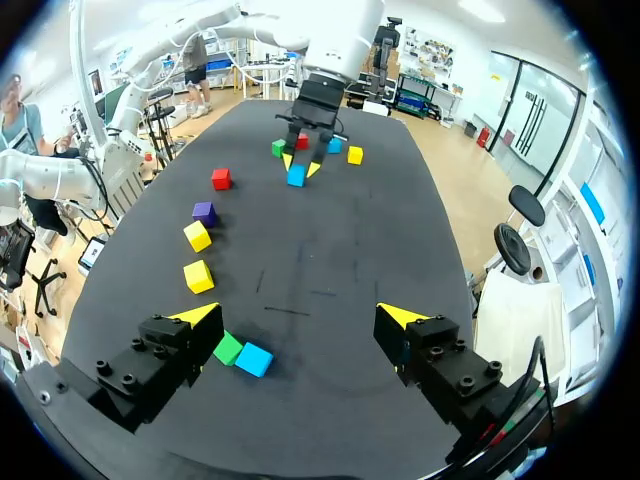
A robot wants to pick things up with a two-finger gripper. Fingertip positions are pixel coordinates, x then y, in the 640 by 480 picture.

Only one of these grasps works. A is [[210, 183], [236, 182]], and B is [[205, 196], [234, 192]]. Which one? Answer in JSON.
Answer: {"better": "A", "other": "misses"}

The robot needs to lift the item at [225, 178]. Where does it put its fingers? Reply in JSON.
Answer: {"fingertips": [[210, 184], [235, 182]]}

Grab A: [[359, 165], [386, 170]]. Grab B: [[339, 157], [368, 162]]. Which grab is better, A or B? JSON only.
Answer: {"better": "B", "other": "misses"}

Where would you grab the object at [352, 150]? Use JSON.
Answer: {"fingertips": [[343, 156], [364, 160]]}

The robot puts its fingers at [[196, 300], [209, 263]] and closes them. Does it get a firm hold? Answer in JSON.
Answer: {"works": true}

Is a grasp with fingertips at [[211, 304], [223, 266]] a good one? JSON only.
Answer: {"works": false, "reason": "slips"}

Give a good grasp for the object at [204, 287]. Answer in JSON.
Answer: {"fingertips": [[185, 287], [218, 274]]}

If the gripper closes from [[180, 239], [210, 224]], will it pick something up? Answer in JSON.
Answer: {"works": false, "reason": "blocked"}

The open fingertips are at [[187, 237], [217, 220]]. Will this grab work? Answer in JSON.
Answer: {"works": false, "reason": "blocked"}

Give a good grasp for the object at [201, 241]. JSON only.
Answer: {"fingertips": [[186, 248], [213, 232]]}

